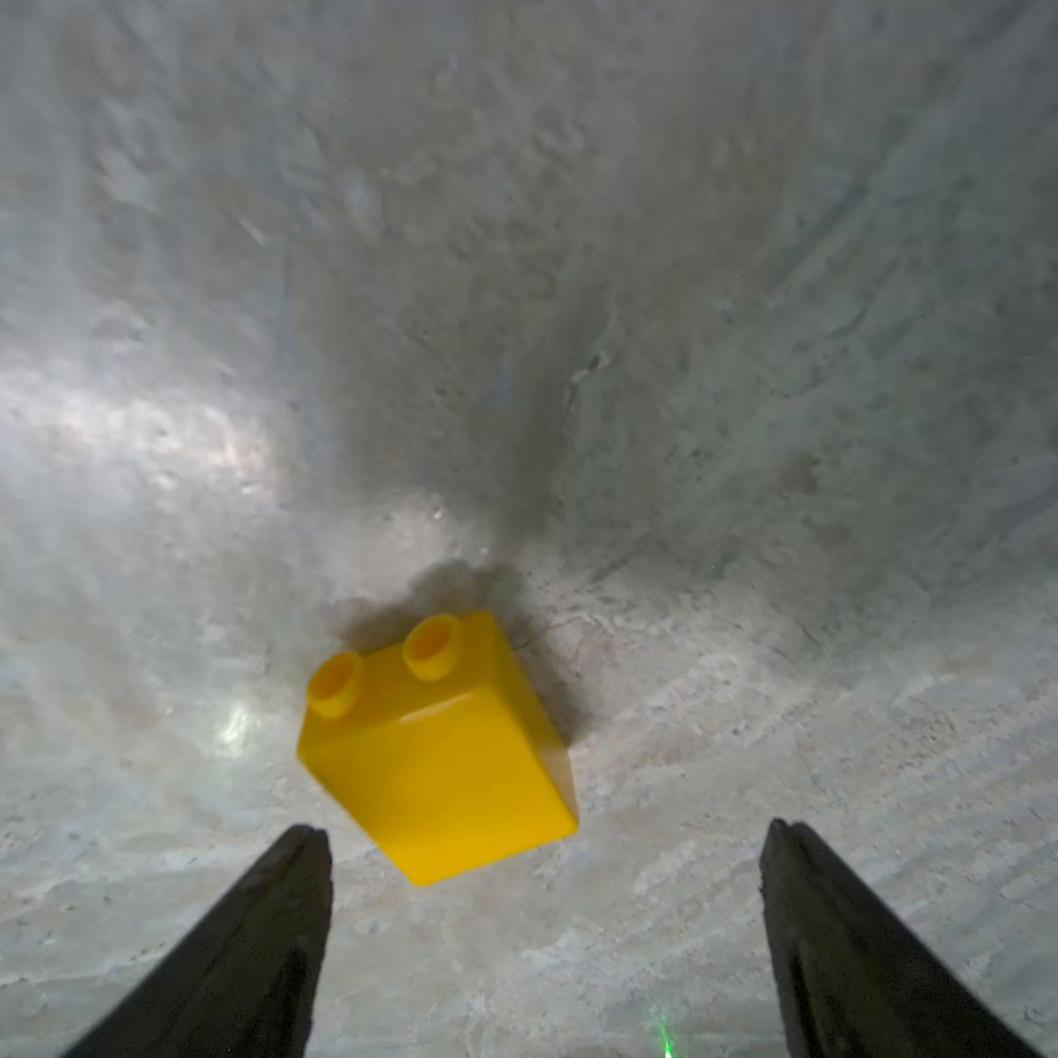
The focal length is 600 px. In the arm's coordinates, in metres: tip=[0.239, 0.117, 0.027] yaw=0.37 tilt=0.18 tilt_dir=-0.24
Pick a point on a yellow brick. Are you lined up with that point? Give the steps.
Yellow brick: pixel (433, 749)
Going straight down, the gripper lands at: (535, 824)
Offset right in the picture ~ -0.016 m
Offset up in the picture ~ 0.020 m
Picture right, in the arm's axes = (cos(yaw), sin(yaw)) = (cos(0.37), sin(0.37)) = (0.932, 0.362)
Picture up, in the arm's axes = (-sin(yaw), cos(yaw)) = (-0.362, 0.932)
Move = offset right * picture right + offset up * picture up = -0.016 * (0.932, 0.362) + 0.020 * (-0.362, 0.932) = (-0.022, 0.013) m
Goal = tip + move = (0.239, 0.117) + (-0.022, 0.013) = (0.217, 0.130) m
Distance to move = sqrt((-0.022)**2 + 0.013**2) = 0.026 m
Lined up (within 0.02 m)? 0.026 >= 0.02, so no
